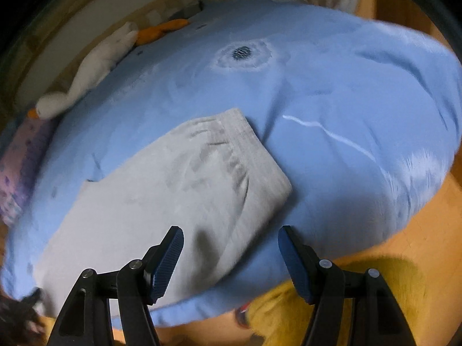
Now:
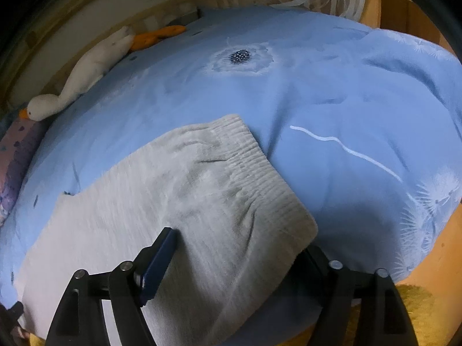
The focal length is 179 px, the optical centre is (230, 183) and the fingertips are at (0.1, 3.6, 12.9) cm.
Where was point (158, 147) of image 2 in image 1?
[175, 135]
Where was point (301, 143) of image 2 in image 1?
[292, 130]
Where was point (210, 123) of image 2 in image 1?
[217, 116]
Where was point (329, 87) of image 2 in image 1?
[321, 79]
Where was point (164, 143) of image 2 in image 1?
[181, 131]
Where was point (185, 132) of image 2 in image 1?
[198, 123]
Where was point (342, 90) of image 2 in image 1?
[332, 82]
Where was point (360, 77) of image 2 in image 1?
[349, 69]
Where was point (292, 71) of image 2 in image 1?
[288, 65]
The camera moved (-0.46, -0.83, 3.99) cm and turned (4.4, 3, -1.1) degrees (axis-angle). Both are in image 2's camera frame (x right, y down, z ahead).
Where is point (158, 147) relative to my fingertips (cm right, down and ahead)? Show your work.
Match in image 1: (175, 135)
Lens distortion: small
Corrected for the turn = (175, 135) rotated by (-4.4, -3, 1.1) degrees = (166, 148)
Shift in x = 166 − 158 = 8 px, too small to triangulate
Depth ≈ 14.2 cm
Right of the camera ≈ -6.2 cm
Down from the camera ≈ -3.1 cm
Offset = (right, down, depth) − fingertips = (-6.2, -3.1, 14.2) − (0.1, 3.6, 12.9) = (-6.3, -6.7, 1.3) cm
Between the fingers? no
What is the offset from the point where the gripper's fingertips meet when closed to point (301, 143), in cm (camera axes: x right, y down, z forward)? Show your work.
Match in image 1: (292, 130)
Lens distortion: small
Corrected for the turn = (292, 130) rotated by (-4.4, -3, 1.1) degrees = (281, 146)
Shift in x = 281 − 301 = -20 px
Pixels from centre = 281 − 230 = 51 px
Depth = (focal length × move right − pixels from centre × move ahead) ÷ shift = (179 × (-0.46) − 51 × 3.99) ÷ (-20) = (-82.34 − 203.49) ÷ (-20) = -285.83 ÷ (-20) = 14.3 cm
Right of the camera ≈ 6.1 cm
Down from the camera ≈ -3.4 cm
Offset = (right, down, depth) − fingertips = (6.1, -3.4, 14.3) − (0.1, 3.6, 12.9) = (6.0, -7.0, 1.4) cm
Between the fingers? no
